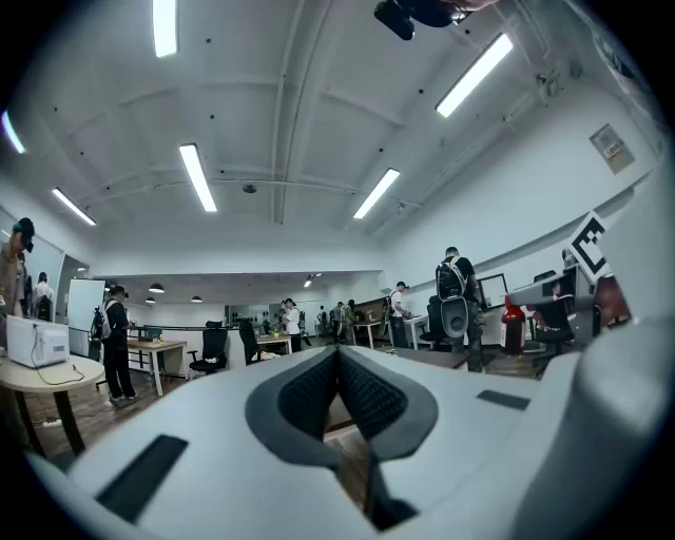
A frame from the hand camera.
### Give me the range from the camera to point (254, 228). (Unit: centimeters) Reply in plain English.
The range from the camera to point (254, 228) is 345.0 centimeters.

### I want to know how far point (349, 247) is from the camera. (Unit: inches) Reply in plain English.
Seen from the camera, point (349, 247) lies at a depth of 166.2 inches.

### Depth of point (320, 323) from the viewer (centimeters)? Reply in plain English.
From the lens, point (320, 323) is about 573.9 centimeters away.

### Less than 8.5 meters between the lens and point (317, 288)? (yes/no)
yes

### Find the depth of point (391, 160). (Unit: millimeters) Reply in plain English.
Point (391, 160) is at a depth of 2362 millimeters.

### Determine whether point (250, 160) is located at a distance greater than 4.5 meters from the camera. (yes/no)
no

